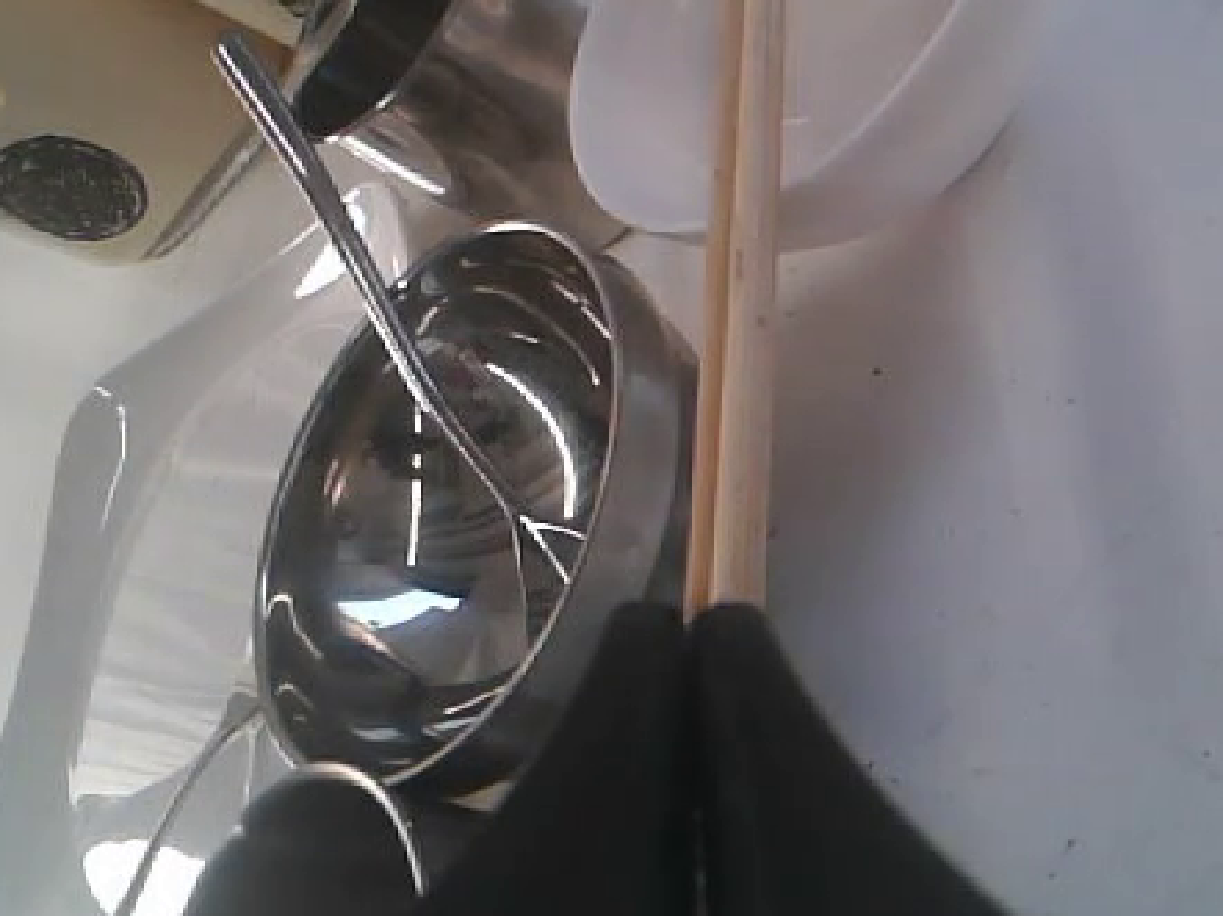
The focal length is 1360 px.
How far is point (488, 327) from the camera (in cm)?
36.6
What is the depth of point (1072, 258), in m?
0.294
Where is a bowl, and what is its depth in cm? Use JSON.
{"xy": [421, 651], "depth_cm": 35.6}
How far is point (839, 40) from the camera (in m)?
0.355
